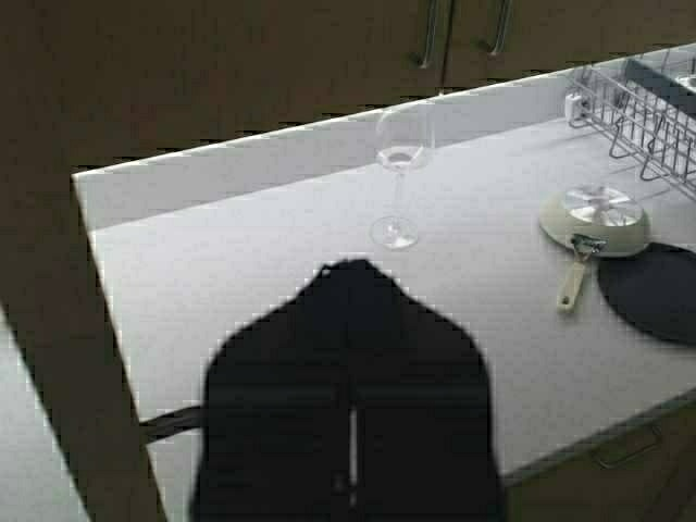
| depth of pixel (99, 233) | 92 cm |
